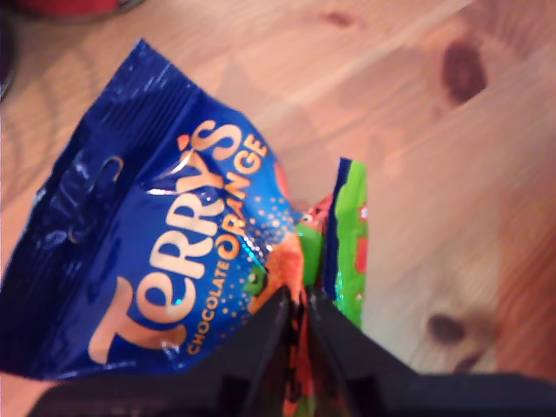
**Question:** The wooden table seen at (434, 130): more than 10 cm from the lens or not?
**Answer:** Yes.

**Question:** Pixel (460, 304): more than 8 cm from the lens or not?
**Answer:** Yes.

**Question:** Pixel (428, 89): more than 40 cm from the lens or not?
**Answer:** No.

